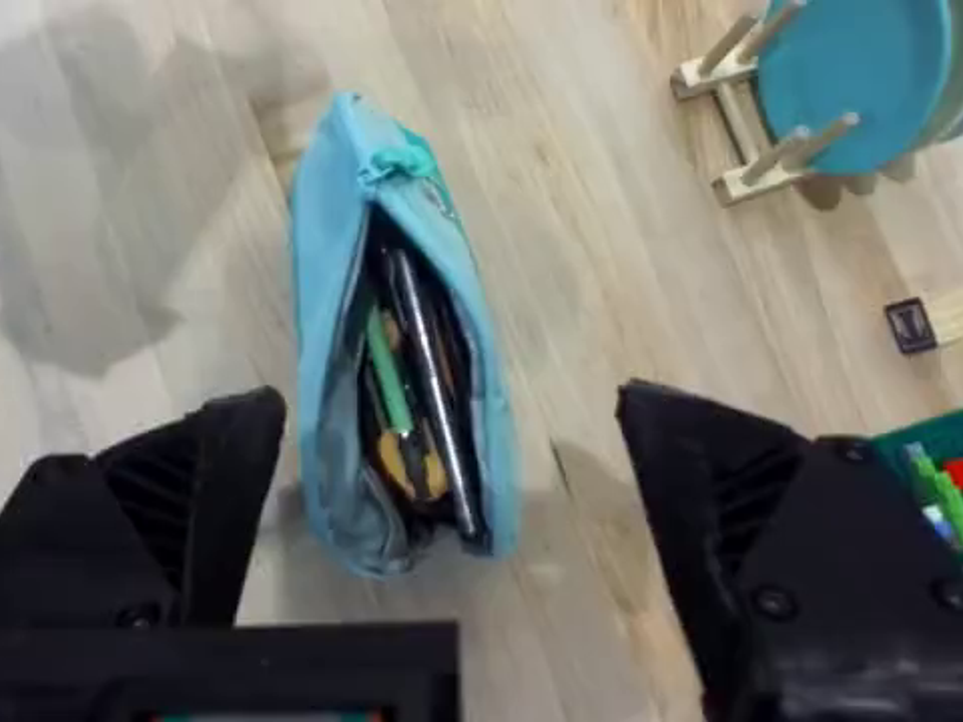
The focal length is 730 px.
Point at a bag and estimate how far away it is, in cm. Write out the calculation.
Location: (382, 253)
Endpoints: (378, 111), (417, 559)
Size in the image = √((417 − 378)² + (559 − 111)²) = 450 px
True size ≈ 21.2 cm
Depth = focal length × true size / size in the image = 730 × 21.2 / 450 = 34.4 cm
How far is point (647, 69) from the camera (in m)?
0.43
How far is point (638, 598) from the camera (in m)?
0.39
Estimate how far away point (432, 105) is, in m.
0.42
